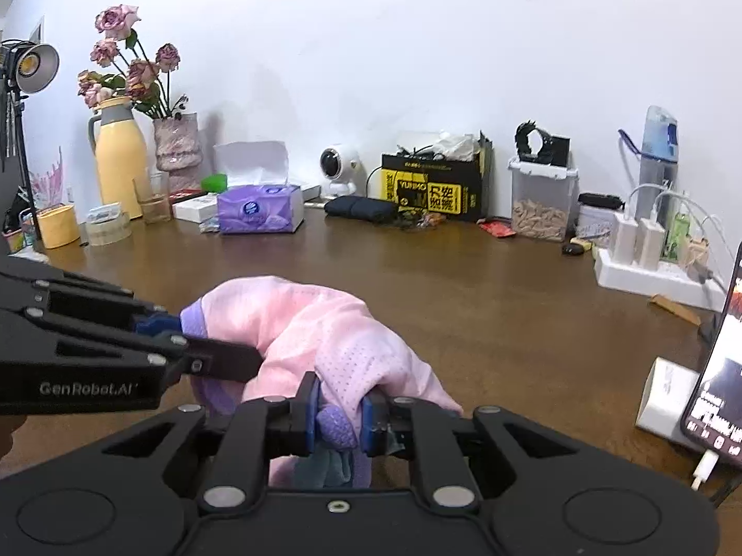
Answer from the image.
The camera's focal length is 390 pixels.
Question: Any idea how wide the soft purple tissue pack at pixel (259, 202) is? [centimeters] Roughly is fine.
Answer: roughly 13 cm

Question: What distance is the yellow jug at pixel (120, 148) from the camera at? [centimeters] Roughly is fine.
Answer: 78 cm from the camera.

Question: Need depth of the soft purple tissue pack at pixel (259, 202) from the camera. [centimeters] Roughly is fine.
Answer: Looks like 63 cm.

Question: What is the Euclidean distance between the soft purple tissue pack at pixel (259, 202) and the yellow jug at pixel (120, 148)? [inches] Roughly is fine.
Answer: Around 18 in.

